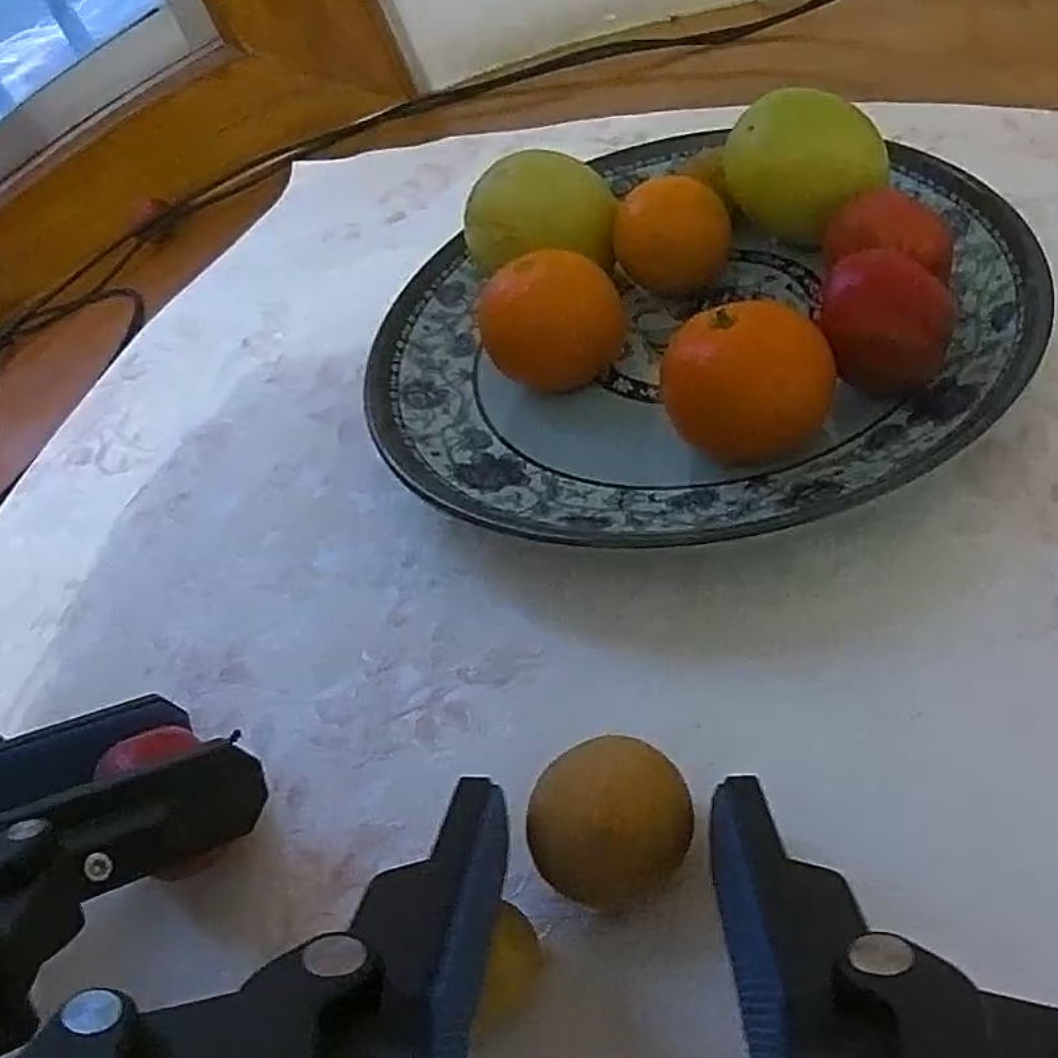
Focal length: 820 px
A bar sliding in from the left side of the image would reach which one last, the brownish-yellow round fruit seen at (607, 823) or the red apple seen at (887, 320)?
Answer:
the red apple
Rejecting the object shown higher in the frame, which of the red apple or the brownish-yellow round fruit seen at (607, 823) would be chosen?
Answer:
the brownish-yellow round fruit
If the photo is rotated 90 degrees clockwise, which ends up farther left: the red apple or the brownish-yellow round fruit seen at (607, 823)?
Answer:
the brownish-yellow round fruit
Trading the positions of the red apple and the brownish-yellow round fruit seen at (607, 823), which of them, the brownish-yellow round fruit seen at (607, 823) or the red apple, moves to the right?
Answer:
the brownish-yellow round fruit
